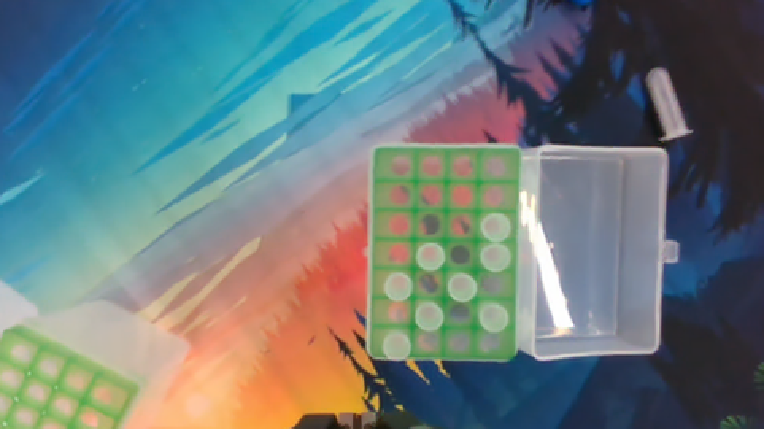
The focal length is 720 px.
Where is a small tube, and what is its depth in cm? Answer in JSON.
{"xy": [656, 80], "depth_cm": 52.8}
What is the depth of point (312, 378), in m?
0.556
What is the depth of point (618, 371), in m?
0.549
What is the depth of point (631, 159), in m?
0.462
